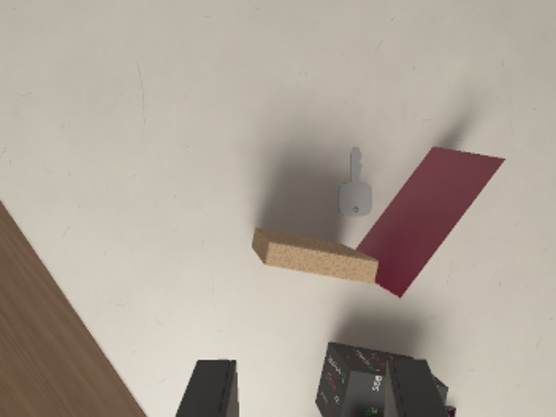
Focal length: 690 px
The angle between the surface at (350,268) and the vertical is 90 deg.
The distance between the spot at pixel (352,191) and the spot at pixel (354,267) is 105 millimeters.
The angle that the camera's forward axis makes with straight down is 7 deg.
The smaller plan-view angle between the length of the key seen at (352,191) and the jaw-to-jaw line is 89 deg.
